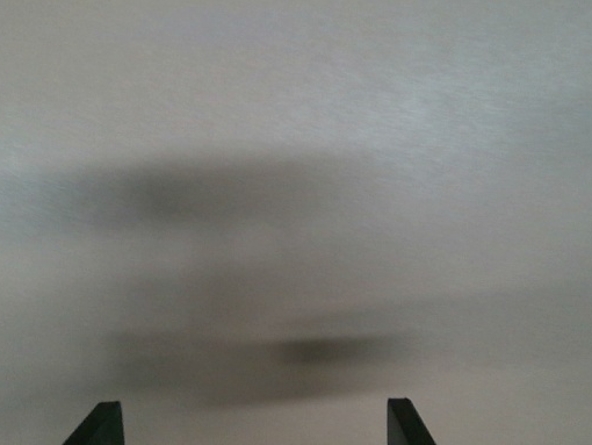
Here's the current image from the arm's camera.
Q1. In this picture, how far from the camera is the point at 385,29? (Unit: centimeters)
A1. ~19.2 cm

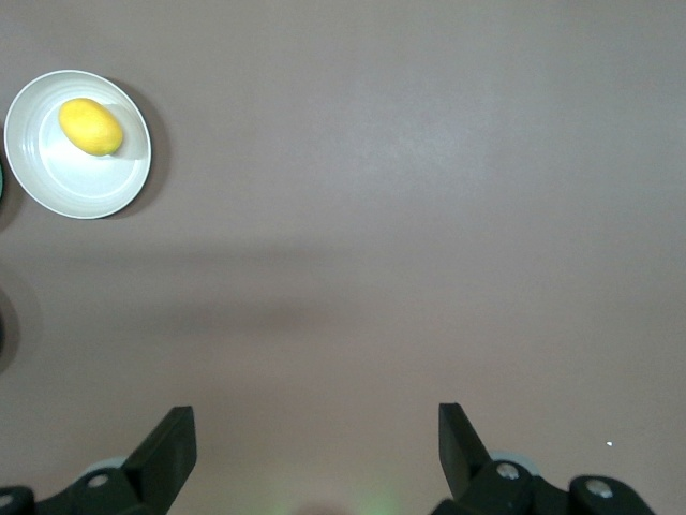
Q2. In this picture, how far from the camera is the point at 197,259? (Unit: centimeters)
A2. ~61.9 cm

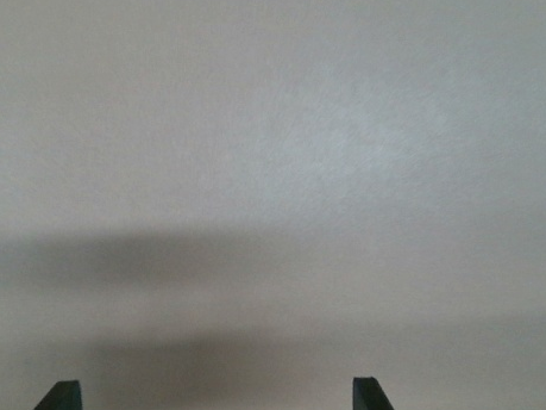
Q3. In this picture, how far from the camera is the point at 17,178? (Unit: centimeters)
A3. ~24.5 cm

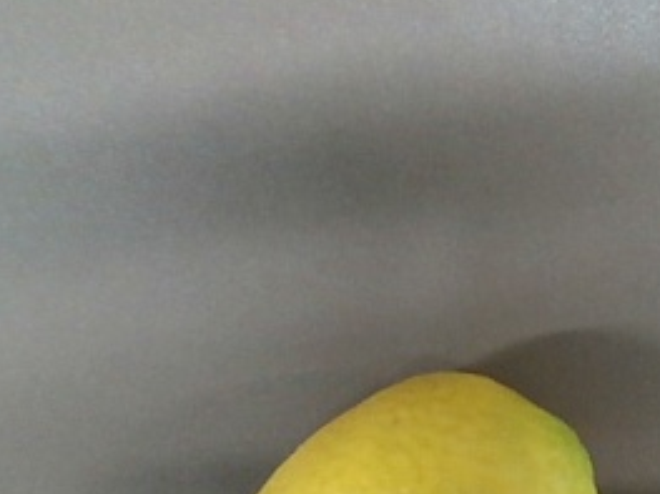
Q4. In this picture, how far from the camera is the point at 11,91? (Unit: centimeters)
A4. ~23.5 cm

